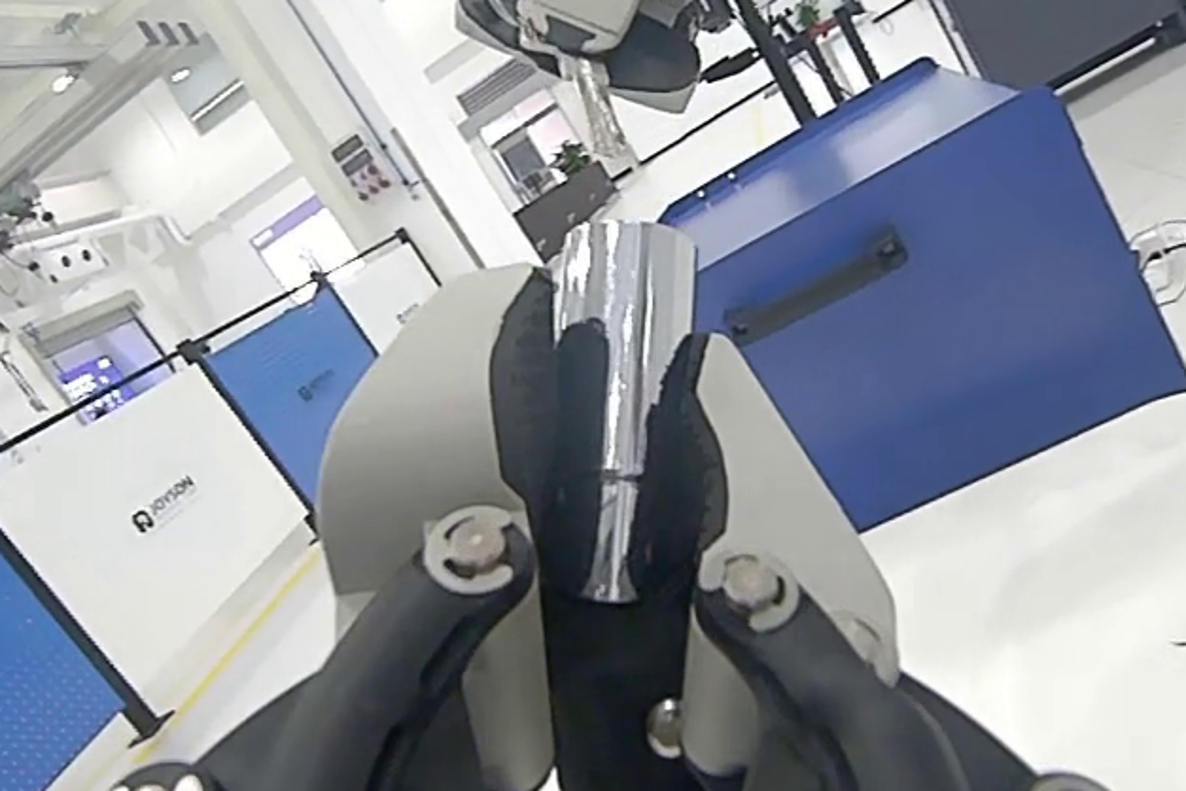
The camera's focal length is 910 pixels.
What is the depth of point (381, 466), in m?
0.10
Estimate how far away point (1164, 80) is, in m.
3.52
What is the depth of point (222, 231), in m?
6.86
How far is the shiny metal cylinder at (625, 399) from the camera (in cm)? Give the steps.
Real size ~ 5.0 cm
Edges: (625, 224), (625, 602)
Apparent size = 602 - 224 = 378 px
Distance from the camera = focal length * real size / apparent size = 910 * 5.0 / 378 = 12.0 cm
